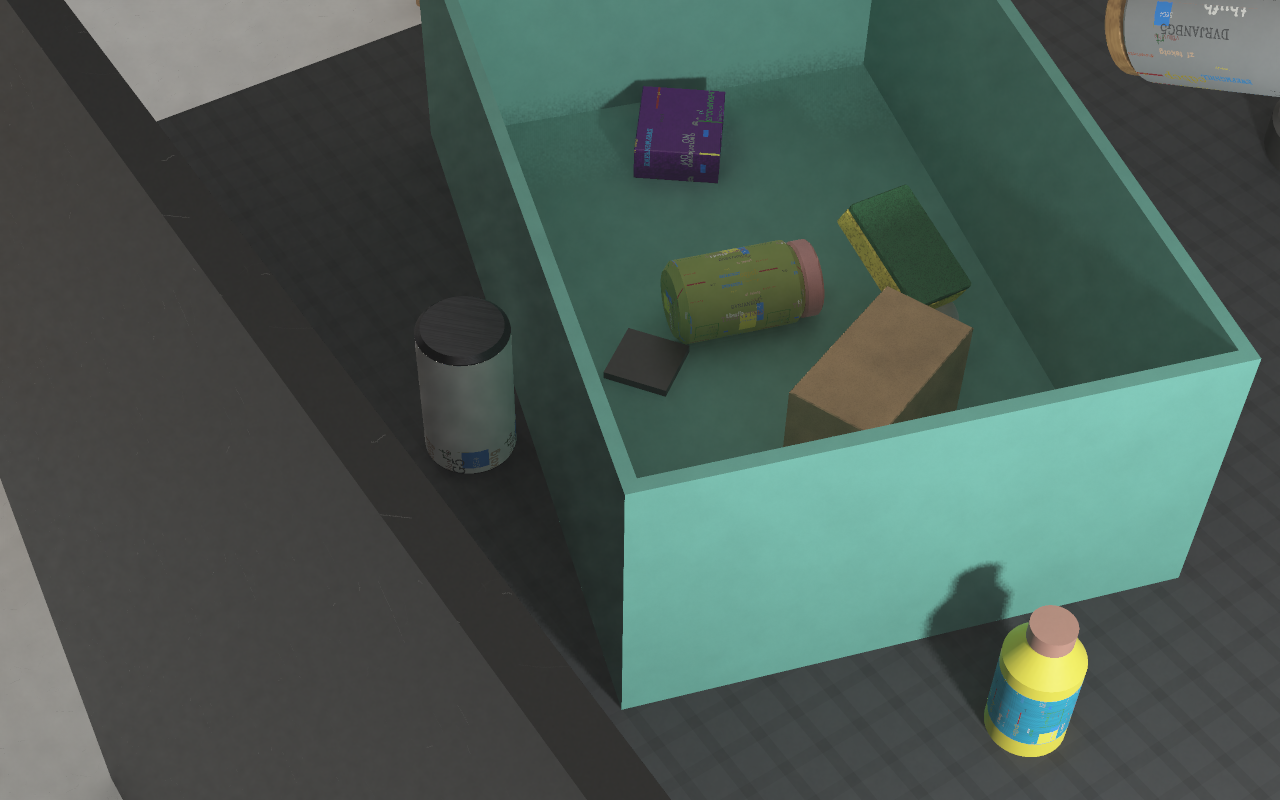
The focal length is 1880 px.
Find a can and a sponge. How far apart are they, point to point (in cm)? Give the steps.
Can: pixel (466, 384), depth ≈ 127.6 cm
Sponge: pixel (904, 248), depth ≈ 138.9 cm
Gap across the image ≈ 32.9 cm
Depth gap = 138.9 - 127.6 = 11.3 cm
Straight-line distance = √(gap across the image² + depth gap²) = √(32.9² + 11.3²) = 34.8 cm
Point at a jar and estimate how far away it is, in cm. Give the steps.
Pixel: (741, 290)
Opposite edges: (663, 305), (822, 275)
Apparent span = √((822 - 663)² + (305 - 275)²) = 162 px
Physical span ≈ 12.2 cm
Distance from the camera = focal length × physical span / apparent span = 1880 × 12.2 / 162 = 141.6 cm
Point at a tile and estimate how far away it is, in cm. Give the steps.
Pixel: (646, 362)
Opposite edges: (614, 352), (678, 371)
Apparent span = √((678 - 614)² + (371 - 352)²) = 67 px
Physical span ≈ 5.1 cm
Distance from the camera = focal length × physical span / apparent span = 1880 × 5.1 / 67 = 143.1 cm
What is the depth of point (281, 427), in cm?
66.8
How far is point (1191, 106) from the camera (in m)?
1.65
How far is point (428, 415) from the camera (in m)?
1.32
